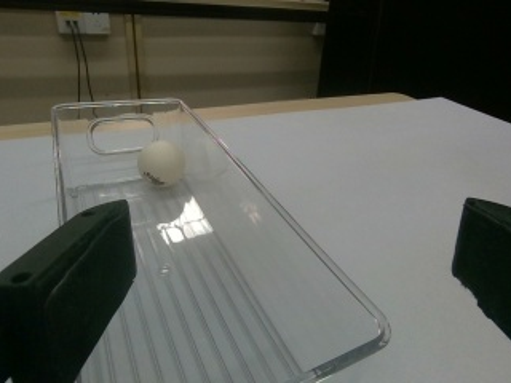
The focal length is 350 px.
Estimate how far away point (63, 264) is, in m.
0.063
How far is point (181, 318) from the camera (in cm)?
20.2
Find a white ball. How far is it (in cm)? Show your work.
Pixel: (160, 163)
Edge pixels: (138, 163), (184, 163)
Apparent span = 184 - 138 = 46 px
Actual span ~ 4.1 cm
Distance = focal length * actual span / apparent span = 350 * 4.1 / 46 = 31.2 cm
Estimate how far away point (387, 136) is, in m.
0.475
